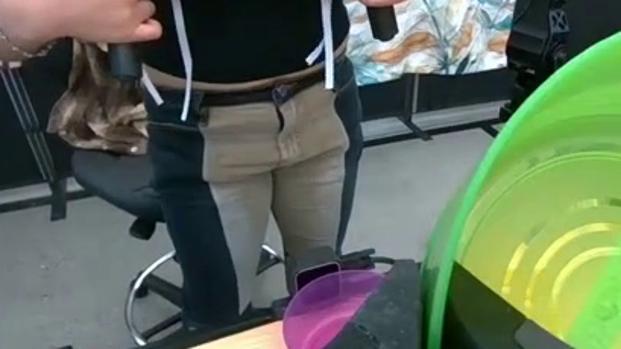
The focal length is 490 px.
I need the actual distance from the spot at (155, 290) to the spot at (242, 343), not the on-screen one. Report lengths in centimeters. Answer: approx 105.2 cm
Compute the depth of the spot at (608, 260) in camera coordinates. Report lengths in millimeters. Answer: 131 mm, roughly.
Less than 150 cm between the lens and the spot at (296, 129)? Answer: Yep
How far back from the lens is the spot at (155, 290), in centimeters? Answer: I'd estimate 140.1 cm.
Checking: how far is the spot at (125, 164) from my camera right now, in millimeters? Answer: I'd estimate 982 mm.
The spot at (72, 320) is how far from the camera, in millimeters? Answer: The depth is 1460 mm.
